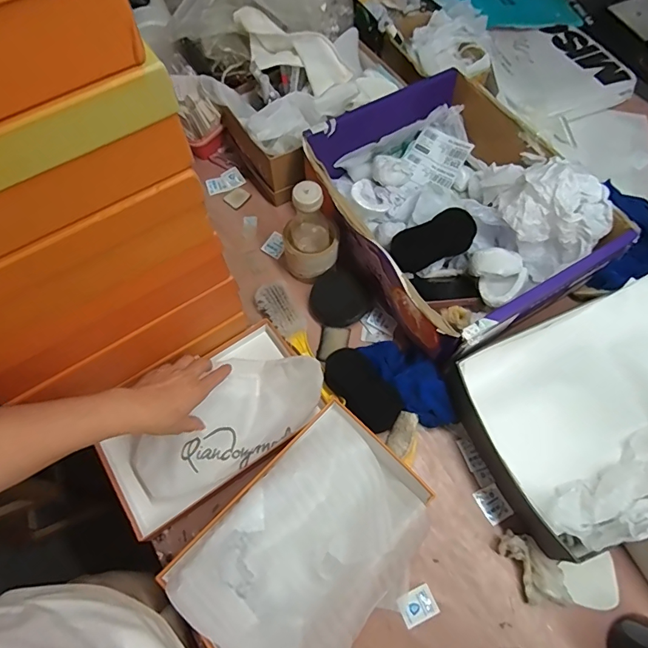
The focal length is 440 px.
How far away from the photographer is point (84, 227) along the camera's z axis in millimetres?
348

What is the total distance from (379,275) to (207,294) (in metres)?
0.257

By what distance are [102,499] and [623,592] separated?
3.768ft

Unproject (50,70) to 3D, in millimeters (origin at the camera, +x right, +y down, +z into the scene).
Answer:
(-163, -151, 258)

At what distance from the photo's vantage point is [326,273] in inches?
27.78

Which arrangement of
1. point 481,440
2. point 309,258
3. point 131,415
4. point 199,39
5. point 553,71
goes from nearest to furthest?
1. point 131,415
2. point 481,440
3. point 309,258
4. point 199,39
5. point 553,71

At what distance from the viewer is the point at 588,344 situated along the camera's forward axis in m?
0.604

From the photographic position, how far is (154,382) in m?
0.510

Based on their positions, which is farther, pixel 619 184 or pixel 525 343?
pixel 619 184

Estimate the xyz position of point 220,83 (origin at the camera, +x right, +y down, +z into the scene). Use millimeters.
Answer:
(-186, -433, 780)

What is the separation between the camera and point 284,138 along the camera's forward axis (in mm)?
698

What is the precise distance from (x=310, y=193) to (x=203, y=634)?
20.67 inches

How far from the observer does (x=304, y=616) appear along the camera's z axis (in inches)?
18.43

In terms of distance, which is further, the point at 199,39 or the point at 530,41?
the point at 530,41

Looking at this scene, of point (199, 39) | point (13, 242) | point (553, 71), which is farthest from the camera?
point (553, 71)

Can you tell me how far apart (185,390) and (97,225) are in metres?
0.226

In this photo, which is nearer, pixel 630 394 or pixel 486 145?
pixel 630 394

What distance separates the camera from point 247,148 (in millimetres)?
783

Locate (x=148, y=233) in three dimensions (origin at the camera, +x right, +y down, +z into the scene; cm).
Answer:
(-15.8, -8.1, 39.0)

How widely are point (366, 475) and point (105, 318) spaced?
1.157 feet

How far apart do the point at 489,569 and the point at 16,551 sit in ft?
3.917

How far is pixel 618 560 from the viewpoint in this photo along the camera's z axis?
0.562 m

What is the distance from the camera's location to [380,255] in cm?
59.2
